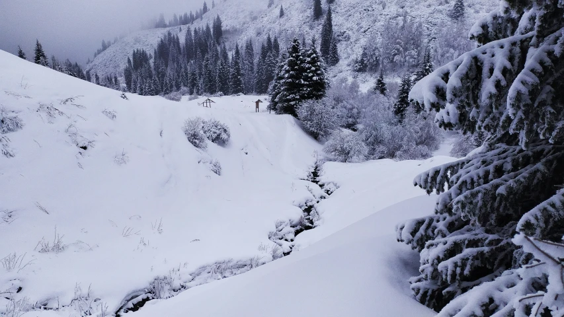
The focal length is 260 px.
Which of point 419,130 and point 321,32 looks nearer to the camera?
point 419,130

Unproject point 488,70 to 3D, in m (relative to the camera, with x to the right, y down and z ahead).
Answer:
(1.44, -0.62, 1.81)

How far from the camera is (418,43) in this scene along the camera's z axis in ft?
178

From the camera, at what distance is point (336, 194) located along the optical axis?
1160 cm

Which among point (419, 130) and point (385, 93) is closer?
point (419, 130)

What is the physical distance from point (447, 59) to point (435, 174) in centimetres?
5624

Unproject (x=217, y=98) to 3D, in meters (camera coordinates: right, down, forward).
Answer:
(-10.80, -9.97, 43.19)

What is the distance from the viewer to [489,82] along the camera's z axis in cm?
178

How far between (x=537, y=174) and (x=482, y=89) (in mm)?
861

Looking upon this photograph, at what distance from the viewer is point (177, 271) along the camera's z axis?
5.81 m

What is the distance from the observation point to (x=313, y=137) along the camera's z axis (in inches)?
882

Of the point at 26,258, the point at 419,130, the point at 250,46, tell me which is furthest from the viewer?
the point at 250,46

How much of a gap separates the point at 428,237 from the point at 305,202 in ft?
26.6

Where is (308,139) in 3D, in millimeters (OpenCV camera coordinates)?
(2183, -1610, 21391)

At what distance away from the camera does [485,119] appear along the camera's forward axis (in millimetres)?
2041

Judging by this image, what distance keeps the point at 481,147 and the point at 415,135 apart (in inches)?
868

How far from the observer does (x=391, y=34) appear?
57.0 m

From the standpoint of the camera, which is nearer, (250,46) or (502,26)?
(502,26)

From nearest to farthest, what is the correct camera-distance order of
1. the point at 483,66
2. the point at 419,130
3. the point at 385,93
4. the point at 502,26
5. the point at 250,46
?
the point at 483,66 < the point at 502,26 < the point at 419,130 < the point at 385,93 < the point at 250,46

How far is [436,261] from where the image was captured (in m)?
2.32

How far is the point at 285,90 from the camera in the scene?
24.2 m

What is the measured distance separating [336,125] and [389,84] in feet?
85.3

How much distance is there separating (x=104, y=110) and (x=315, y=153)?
13.4 m
